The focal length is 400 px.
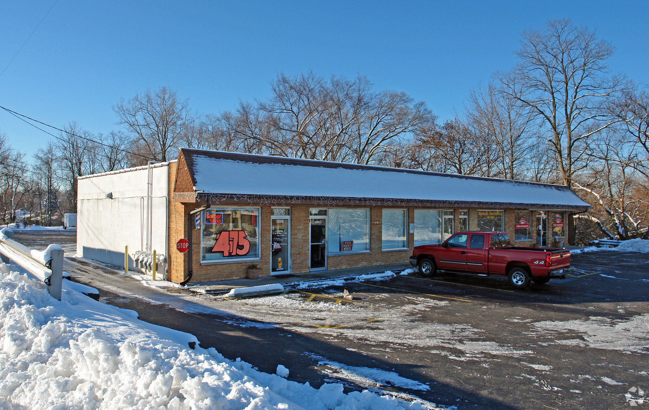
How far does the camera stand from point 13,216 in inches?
2515

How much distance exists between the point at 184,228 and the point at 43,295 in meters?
8.14

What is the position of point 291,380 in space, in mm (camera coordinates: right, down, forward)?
(-443, 2349, 5363)

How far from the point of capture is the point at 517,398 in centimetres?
511

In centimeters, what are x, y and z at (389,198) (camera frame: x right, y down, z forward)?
(287, -29, 1762)

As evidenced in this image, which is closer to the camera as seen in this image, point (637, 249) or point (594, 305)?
point (594, 305)

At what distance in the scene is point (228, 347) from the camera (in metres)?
6.80

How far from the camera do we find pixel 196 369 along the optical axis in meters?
3.93

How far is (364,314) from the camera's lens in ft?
32.0

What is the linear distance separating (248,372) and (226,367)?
89 cm

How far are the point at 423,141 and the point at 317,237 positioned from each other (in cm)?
2873

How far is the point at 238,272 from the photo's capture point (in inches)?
562

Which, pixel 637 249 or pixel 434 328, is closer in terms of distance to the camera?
pixel 434 328

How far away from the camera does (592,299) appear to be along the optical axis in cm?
1180

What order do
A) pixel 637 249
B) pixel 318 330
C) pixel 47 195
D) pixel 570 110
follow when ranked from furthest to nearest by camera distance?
pixel 47 195
pixel 570 110
pixel 637 249
pixel 318 330

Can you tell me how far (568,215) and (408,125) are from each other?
18582mm

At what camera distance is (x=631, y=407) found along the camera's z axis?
4.91m

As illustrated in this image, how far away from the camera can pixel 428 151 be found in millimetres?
43250

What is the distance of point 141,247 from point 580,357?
15038mm

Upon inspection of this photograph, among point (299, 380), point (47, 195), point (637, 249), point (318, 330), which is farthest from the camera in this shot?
point (47, 195)

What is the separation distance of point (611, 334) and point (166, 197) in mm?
13419

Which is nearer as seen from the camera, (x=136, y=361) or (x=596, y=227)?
(x=136, y=361)

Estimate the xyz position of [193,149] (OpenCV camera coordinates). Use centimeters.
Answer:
(-459, -193, 1403)
